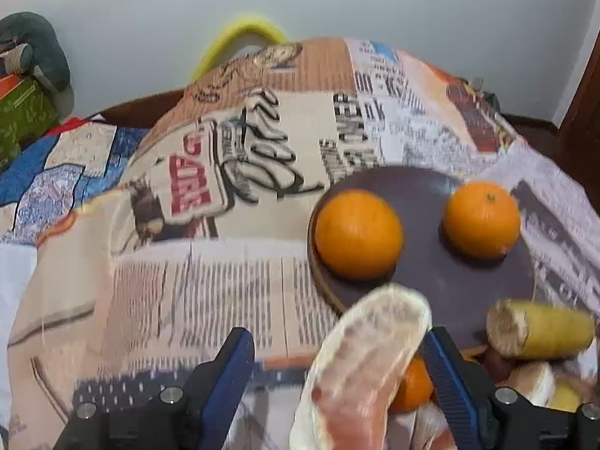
Need to know the nearer one: the orange at x=358, y=232 or the peeled pink pomelo segment at x=360, y=364. peeled pink pomelo segment
Test: the orange at x=358, y=232 width greater than 3 cm? Yes or no? Yes
If I'm looking through this camera, how far away is the dark plate? [cm] A rough figure will do. Just the number. 24
